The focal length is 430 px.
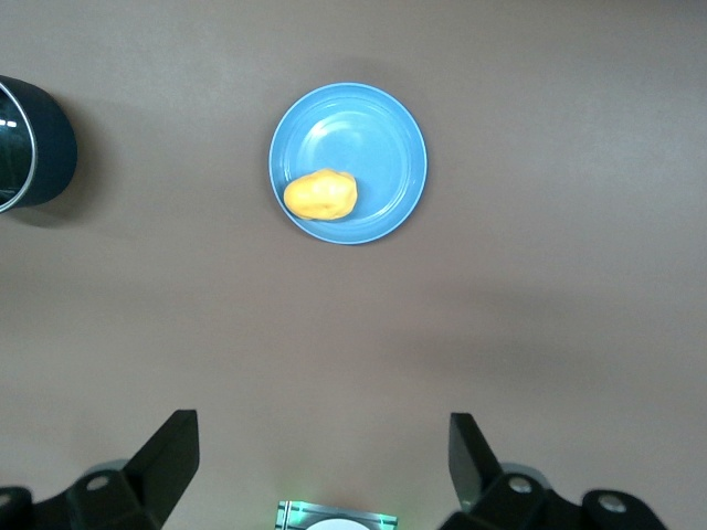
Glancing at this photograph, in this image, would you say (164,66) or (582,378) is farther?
(582,378)

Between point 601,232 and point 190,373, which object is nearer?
point 601,232

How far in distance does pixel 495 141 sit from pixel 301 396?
0.453 metres

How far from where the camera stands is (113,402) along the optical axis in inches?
25.37

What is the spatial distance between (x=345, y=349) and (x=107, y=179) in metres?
0.400

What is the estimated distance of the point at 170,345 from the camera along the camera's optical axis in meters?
0.623

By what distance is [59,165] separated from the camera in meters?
0.522

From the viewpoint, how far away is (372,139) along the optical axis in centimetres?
55.0

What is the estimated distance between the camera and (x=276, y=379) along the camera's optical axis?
0.634 meters

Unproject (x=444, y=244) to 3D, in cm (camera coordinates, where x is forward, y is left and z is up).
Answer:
(58.6, -12.1, 3.0)

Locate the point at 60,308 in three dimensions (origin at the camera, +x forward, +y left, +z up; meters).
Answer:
(0.610, 0.427, -0.060)

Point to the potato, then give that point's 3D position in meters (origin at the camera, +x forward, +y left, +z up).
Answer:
[320,193], at (0.514, 0.043, 0.088)

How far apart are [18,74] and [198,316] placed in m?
0.382

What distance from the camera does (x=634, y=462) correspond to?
662 mm

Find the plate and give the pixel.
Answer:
(371,139)

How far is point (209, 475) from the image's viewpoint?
67.3 cm

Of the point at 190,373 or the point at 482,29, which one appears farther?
the point at 190,373

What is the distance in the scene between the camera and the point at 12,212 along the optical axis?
22.80 inches

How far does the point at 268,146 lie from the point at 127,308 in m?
0.310
